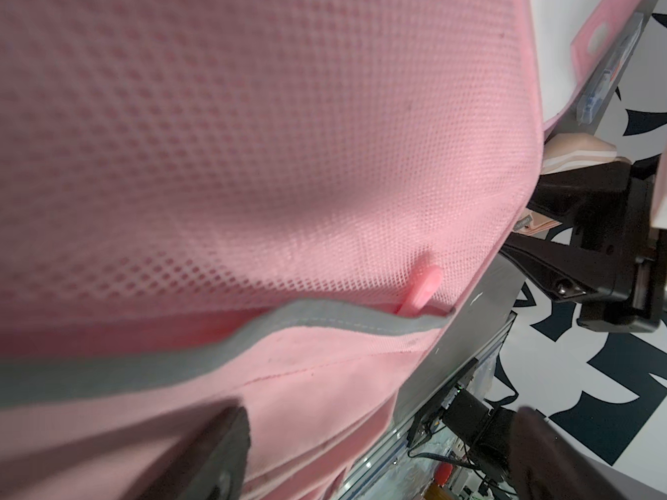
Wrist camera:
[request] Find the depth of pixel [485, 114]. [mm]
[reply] Pixel [485, 114] appears at a camera distance of 92 millimeters.
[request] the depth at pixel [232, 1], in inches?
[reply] Pixel [232, 1] has a depth from the camera of 1.8 inches.
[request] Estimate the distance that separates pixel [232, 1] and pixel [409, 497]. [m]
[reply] Straight-line distance, pixel [232, 1] to pixel [409, 497]: 0.884 meters.
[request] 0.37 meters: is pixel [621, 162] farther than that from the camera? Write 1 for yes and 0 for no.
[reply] 0
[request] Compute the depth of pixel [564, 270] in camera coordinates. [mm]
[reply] In camera coordinates, pixel [564, 270] has a depth of 190 millimeters.
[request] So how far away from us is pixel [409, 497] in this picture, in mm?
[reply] Along the camera's viewing axis, pixel [409, 497] is 726 millimeters out.
